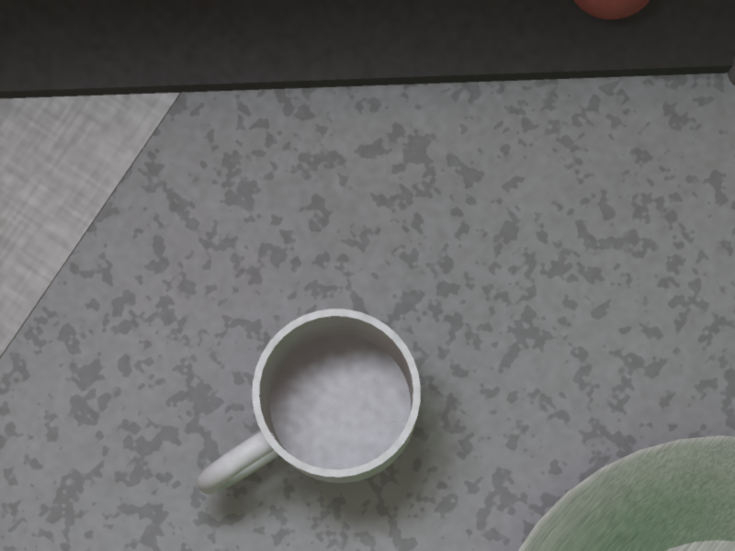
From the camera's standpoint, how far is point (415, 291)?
861mm

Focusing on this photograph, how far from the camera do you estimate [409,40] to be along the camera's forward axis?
2.825ft

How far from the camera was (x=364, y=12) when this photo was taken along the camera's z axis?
863 millimetres

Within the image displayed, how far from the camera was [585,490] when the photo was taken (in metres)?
0.826

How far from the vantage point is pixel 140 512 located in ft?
2.781

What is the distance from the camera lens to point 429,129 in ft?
2.860

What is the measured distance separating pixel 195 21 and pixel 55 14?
0.065m

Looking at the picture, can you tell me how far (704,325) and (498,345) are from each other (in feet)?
0.314

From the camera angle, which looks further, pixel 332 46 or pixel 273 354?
pixel 332 46

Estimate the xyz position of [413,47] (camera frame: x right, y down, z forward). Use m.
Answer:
(0.022, -0.106, 0.861)

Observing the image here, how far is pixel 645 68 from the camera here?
85.8 cm

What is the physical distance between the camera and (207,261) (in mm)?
864

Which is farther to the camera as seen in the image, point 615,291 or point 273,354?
point 615,291

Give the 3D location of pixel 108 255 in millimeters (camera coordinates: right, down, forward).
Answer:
(-120, -9, 865)

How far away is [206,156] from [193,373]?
0.102 m

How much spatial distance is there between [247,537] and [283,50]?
22.5cm
